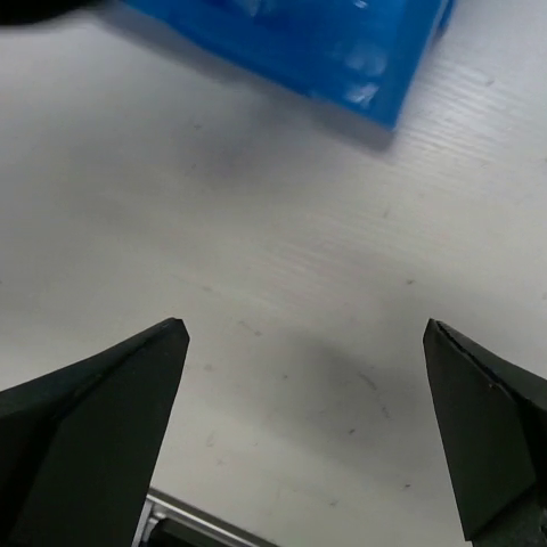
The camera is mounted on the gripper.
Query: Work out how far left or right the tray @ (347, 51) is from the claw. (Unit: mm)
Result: 17 right
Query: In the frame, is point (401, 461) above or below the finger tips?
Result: below
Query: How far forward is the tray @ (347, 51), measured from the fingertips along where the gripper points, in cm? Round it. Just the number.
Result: 16
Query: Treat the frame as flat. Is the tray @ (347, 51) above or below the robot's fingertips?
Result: above
